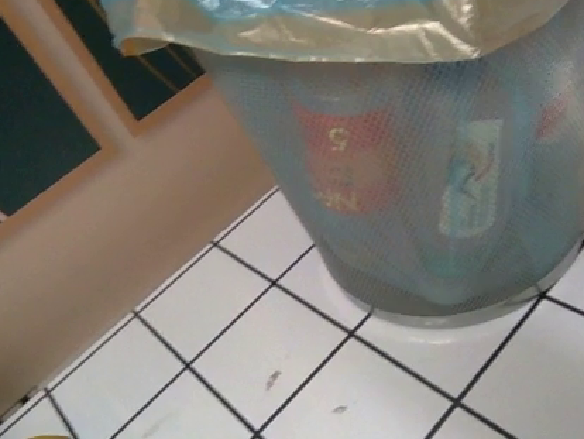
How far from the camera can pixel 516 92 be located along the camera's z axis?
269mm

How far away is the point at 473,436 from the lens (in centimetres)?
32.3

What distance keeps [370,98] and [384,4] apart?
5.3cm

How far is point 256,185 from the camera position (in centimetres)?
67.8

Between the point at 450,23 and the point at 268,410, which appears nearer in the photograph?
the point at 450,23

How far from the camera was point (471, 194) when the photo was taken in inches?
12.11

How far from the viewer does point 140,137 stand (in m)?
0.58

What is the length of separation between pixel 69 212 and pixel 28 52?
5.76 inches

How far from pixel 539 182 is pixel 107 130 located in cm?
40.2

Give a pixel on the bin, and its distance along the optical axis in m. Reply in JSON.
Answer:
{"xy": [508, 235], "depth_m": 0.337}

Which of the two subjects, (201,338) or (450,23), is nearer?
(450,23)

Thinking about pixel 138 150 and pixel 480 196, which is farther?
pixel 138 150

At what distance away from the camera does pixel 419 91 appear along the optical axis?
0.26m

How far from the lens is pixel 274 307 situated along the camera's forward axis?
469 millimetres

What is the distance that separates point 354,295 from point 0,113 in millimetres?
336

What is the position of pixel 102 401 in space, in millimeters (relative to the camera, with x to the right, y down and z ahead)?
(-157, 152, 468)

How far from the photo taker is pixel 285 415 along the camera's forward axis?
387 millimetres

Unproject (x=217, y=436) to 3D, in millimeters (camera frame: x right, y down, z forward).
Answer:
(-53, 157, 397)
